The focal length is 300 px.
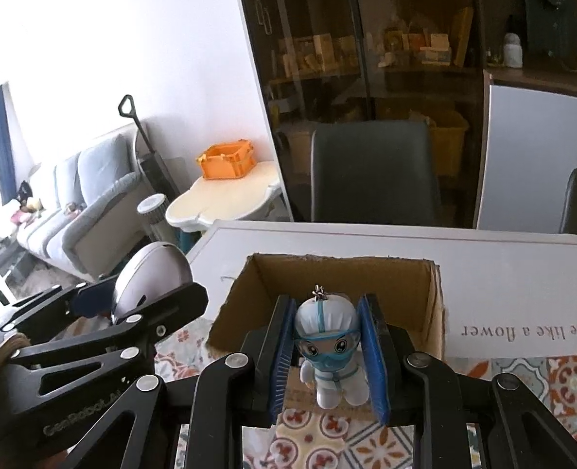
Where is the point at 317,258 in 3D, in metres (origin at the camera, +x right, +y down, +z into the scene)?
(0.035, 0.029, 0.356)

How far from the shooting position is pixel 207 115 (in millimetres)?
1675

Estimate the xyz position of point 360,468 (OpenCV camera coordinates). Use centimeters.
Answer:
(7.4, 27.7, 26.7)

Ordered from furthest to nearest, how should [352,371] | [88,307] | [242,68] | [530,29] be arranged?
[242,68] → [530,29] → [88,307] → [352,371]

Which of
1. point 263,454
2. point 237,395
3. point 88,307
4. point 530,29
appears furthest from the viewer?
point 530,29

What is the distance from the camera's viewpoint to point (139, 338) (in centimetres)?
10.3

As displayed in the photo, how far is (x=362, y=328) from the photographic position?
0.330 feet

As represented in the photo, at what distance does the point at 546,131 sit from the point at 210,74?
64.63 inches

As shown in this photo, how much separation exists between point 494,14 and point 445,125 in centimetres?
57.5

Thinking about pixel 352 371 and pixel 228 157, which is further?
pixel 228 157

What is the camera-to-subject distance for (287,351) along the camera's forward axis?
9.6cm

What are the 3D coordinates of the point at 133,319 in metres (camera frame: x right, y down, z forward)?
(-0.066, 0.035, 0.112)

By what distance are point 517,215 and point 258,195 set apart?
3.626ft

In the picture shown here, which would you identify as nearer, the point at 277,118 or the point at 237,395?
the point at 237,395

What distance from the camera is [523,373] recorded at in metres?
0.282

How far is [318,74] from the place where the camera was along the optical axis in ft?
3.353

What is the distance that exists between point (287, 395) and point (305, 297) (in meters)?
0.141

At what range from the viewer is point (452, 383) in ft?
0.194

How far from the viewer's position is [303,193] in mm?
1377

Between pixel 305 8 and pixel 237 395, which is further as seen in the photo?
pixel 305 8

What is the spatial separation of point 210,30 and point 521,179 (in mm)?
1646

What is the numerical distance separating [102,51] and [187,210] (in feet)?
5.190

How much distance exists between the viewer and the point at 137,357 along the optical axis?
8.5 centimetres
